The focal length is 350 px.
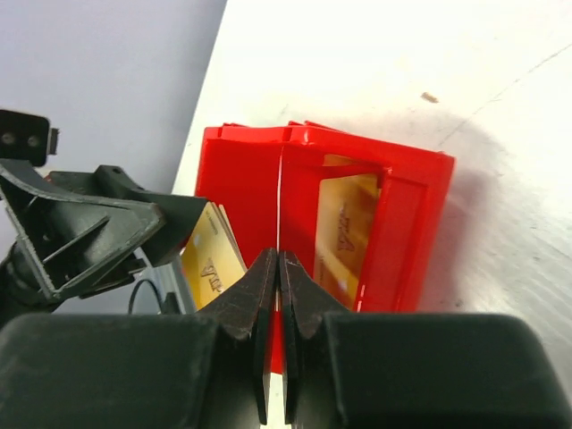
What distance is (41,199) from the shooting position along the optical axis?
225 millimetres

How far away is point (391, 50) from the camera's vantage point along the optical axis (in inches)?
8.94

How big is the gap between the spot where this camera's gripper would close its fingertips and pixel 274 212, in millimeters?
148

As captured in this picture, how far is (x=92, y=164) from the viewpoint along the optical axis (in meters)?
0.584

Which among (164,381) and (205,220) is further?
(205,220)

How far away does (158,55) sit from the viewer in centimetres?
53.4

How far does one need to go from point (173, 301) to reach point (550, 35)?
0.508 meters

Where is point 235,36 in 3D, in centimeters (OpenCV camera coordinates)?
(-6.2, -22.7, 44.7)

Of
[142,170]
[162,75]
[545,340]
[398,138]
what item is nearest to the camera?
[545,340]

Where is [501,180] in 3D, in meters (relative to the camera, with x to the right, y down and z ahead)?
(0.102, -0.015, 0.163)

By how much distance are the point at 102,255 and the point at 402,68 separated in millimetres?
220

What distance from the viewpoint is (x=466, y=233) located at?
0.570ft

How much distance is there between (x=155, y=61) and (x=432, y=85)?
1.533ft

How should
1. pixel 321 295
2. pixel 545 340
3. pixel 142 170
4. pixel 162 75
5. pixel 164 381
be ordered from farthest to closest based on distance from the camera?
1. pixel 142 170
2. pixel 162 75
3. pixel 545 340
4. pixel 321 295
5. pixel 164 381

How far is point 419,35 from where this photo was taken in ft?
0.686

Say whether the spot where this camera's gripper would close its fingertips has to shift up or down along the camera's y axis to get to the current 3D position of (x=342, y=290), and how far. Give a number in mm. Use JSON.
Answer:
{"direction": "down", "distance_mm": 33}

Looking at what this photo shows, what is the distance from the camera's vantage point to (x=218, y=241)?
0.226 metres

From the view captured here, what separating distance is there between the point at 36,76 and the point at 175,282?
1.151 ft

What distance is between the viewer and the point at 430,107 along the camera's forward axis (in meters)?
0.199

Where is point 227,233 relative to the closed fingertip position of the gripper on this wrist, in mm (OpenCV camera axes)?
(-33, -6, 72)

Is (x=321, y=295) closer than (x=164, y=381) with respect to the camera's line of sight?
No

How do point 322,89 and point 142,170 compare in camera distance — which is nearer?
point 322,89

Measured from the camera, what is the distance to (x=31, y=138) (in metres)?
0.270

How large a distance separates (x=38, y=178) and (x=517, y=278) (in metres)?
0.280

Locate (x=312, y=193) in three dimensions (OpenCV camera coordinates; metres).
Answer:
(0.022, -0.015, 0.272)

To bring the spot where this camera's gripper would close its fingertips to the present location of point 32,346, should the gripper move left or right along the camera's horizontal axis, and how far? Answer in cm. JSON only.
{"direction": "left", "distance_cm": 2.0}

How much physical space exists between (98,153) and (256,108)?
13.37 inches
